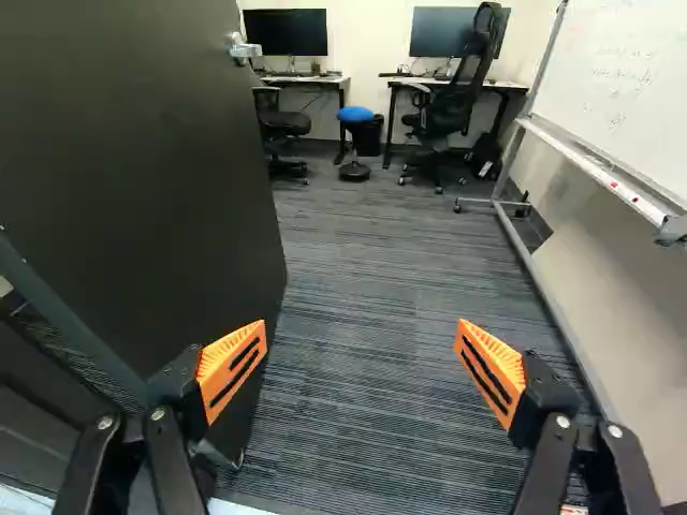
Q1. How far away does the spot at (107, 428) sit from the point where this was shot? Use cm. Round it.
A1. Close to 10 cm.

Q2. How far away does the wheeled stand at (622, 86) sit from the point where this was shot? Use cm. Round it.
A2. Close to 90 cm.

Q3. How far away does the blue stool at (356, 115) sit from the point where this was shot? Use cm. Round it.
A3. Close to 213 cm.

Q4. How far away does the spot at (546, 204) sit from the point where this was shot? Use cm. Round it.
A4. Close to 179 cm.

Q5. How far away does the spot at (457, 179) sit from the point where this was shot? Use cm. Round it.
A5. Close to 259 cm.

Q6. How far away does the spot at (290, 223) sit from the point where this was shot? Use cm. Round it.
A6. Close to 191 cm.

